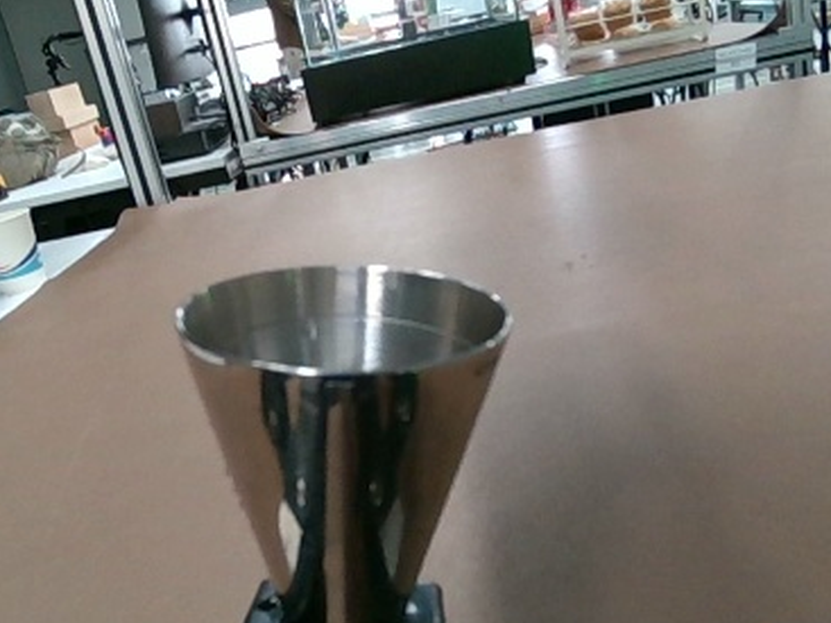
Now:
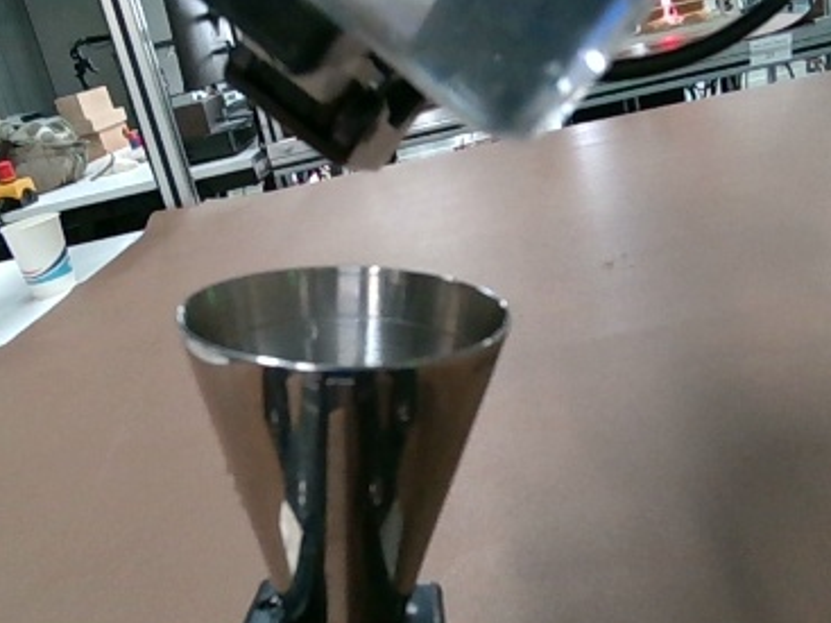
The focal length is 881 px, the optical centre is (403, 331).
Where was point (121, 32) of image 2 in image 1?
[93, 29]
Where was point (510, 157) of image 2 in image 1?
[479, 160]
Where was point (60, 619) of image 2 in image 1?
[28, 601]
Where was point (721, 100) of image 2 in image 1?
[684, 107]
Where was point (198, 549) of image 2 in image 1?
[164, 535]
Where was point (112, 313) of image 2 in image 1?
[82, 309]
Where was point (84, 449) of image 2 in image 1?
[53, 440]
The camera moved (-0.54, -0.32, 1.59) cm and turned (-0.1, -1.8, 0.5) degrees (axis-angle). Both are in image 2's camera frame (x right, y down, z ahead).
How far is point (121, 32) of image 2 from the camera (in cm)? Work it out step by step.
Same point in image 1: (93, 29)
Lens distortion: small
Without the rotation = (93, 29) rotated by (0.1, 1.8, -0.5) degrees = (121, 33)
Shift in y = 33 - 32 = 1 px, too small to triangulate
Depth by eye ≈ 116.5 cm
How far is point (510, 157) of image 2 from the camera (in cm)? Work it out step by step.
Same point in image 1: (479, 160)
Lens distortion: small
Without the rotation = (479, 160) rotated by (0.1, 1.8, -0.5) degrees = (505, 157)
Shift in x = 505 - 510 = -5 px, too small to triangulate
Depth by eye ≈ 110.7 cm
